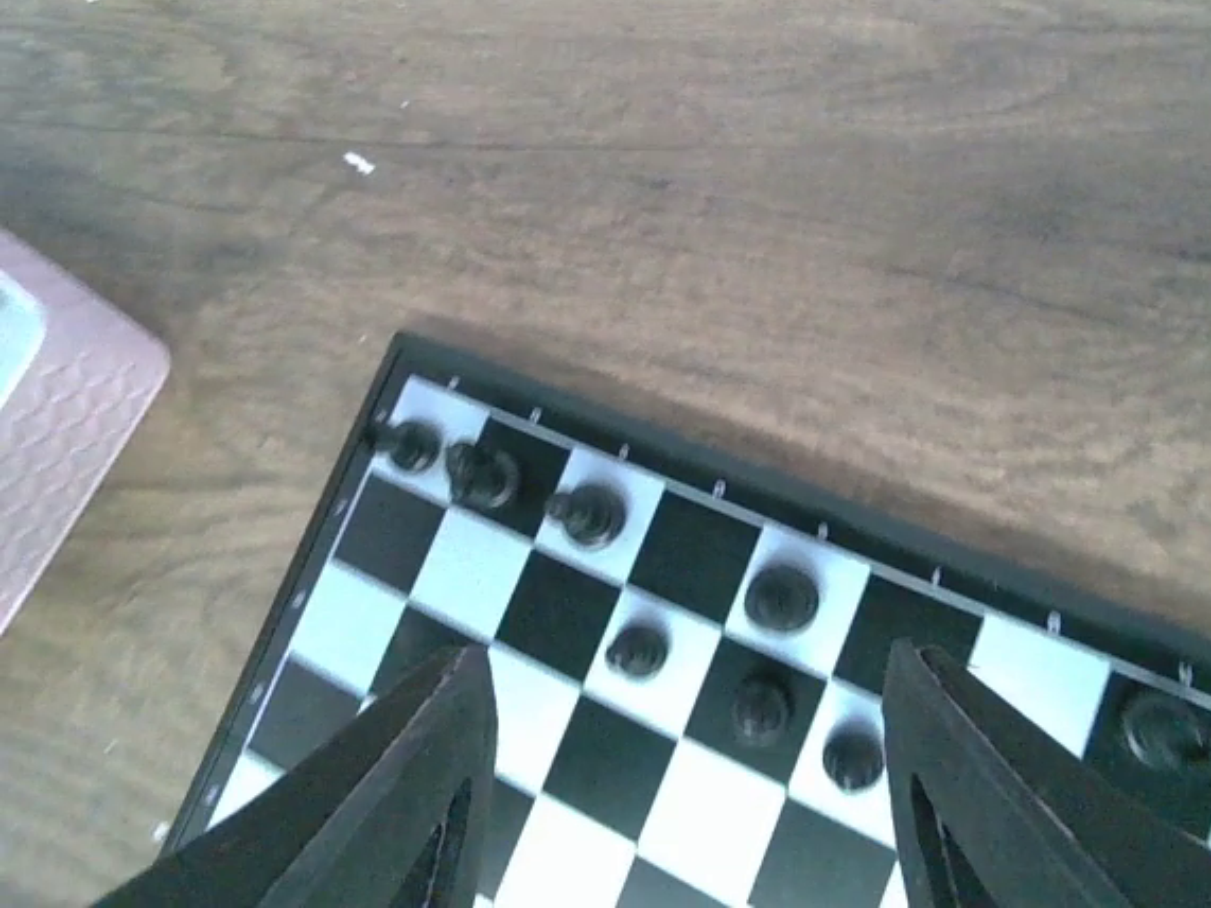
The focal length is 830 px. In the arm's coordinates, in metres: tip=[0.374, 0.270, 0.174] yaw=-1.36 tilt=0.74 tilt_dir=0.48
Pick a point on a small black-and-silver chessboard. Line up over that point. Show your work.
Small black-and-silver chessboard: pixel (633, 802)
Where the gripper would land: (807, 656)
Offset right in the image ≈ -0.049 m
Offset up in the image ≈ -0.040 m
Image right, in the arm's axes = (cos(yaw), sin(yaw)) = (cos(-1.36), sin(-1.36)) = (0.209, -0.978)
Image up, in the arm's axes = (-sin(yaw), cos(yaw)) = (0.978, 0.209)
Move = offset right · image right + offset up · image up = -0.049 · (0.209, -0.978) + (-0.040) · (0.978, 0.209) = (-0.049, 0.040) m
Target = tip + move = (0.374, 0.270) + (-0.049, 0.040) = (0.325, 0.310) m
Distance to move = √((-0.049)² + 0.040²) = 0.063 m
Lined up to begin with (within 0.02 m)? 0.063 ≥ 0.02, so no
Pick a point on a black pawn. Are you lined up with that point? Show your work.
Black pawn: pixel (779, 599)
Where the gripper would land: (807, 656)
Offset right in the image ≈ -0.007 m
Offset up in the image ≈ 0.015 m
Image right, in the arm's axes = (cos(yaw), sin(yaw)) = (cos(-1.36), sin(-1.36)) = (0.209, -0.978)
Image up, in the arm's axes = (-sin(yaw), cos(yaw)) = (0.978, 0.209)
Move = offset right · image right + offset up · image up = -0.007 · (0.209, -0.978) + 0.015 · (0.978, 0.209) = (0.013, 0.010) m
Target = tip + move = (0.374, 0.270) + (0.013, 0.010) = (0.387, 0.280) m
Distance to move = √(0.013² + 0.010²) = 0.016 m
Lined up (within 0.02 m)? 0.016 < 0.02, so yes
